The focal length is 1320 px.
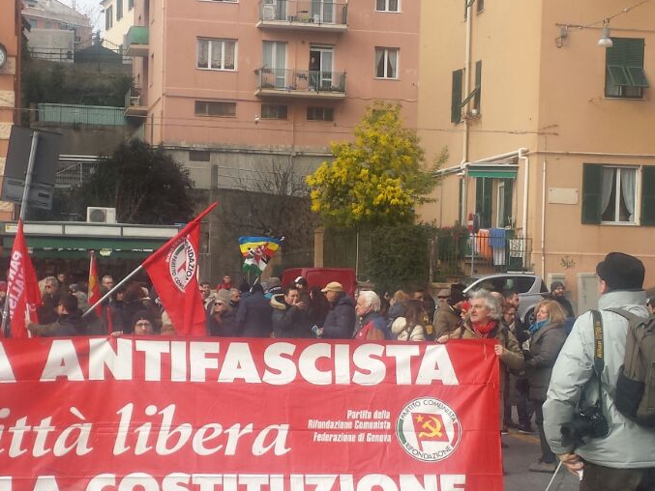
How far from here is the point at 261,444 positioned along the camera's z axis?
10882 millimetres

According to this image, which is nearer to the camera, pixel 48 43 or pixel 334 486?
pixel 334 486

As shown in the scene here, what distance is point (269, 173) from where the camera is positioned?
176ft

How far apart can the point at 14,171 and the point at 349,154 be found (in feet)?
87.0

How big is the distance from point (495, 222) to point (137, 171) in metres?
16.9

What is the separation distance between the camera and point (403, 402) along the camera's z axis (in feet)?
36.9

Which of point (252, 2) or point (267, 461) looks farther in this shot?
point (252, 2)

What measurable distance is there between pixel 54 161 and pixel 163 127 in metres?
41.1

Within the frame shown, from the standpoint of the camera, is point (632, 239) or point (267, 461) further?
point (632, 239)

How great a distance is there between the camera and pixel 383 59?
56530 millimetres

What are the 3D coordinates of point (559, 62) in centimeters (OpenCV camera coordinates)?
(621, -491, 3628)

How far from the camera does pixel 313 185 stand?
41908 millimetres

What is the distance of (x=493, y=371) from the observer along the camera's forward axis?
37.8 ft

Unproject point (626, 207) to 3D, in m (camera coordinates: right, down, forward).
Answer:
(8.23, -1.04, 37.20)

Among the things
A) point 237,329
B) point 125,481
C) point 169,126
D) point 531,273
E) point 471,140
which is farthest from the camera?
point 169,126

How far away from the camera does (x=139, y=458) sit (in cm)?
1066

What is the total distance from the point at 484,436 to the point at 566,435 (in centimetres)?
536

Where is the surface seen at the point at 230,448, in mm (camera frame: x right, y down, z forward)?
(-797, 1679, 10818)

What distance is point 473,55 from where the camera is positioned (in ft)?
135

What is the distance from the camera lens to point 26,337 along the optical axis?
1126 cm

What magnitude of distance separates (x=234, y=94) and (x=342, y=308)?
39.2 metres

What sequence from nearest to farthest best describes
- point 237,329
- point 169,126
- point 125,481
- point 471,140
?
1. point 125,481
2. point 237,329
3. point 471,140
4. point 169,126

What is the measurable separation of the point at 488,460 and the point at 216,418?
2367 millimetres
